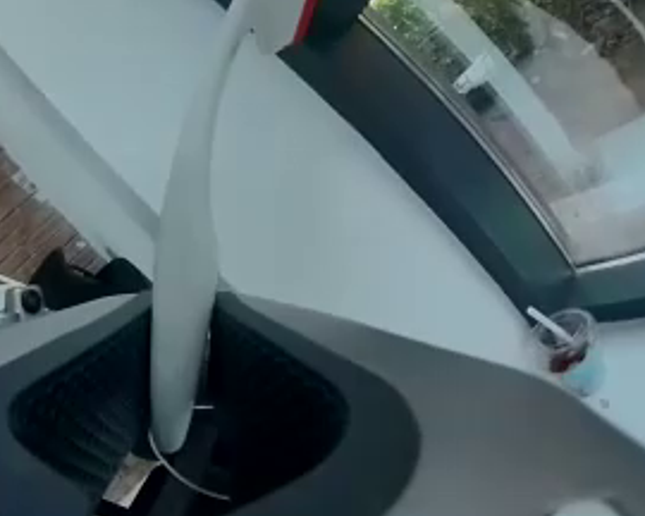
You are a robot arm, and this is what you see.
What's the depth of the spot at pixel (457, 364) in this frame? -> That's 8.2 cm.
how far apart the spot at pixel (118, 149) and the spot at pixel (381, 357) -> Straight line: 29.5 cm.
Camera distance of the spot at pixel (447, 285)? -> It's 49.9 cm away.
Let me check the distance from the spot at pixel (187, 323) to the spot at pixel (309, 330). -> About 3.4 cm, straight-line.
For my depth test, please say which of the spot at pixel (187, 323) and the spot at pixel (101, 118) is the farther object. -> The spot at pixel (101, 118).
